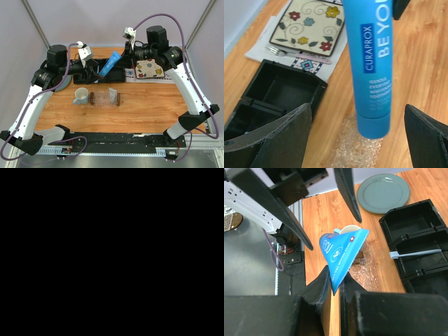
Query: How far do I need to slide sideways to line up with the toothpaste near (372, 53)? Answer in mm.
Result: right: 10 mm
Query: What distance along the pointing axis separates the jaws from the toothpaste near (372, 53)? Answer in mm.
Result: ~12 mm
